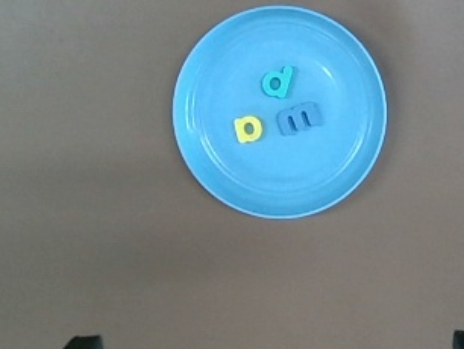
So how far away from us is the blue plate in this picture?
~56.1 centimetres
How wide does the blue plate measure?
~19.8 centimetres
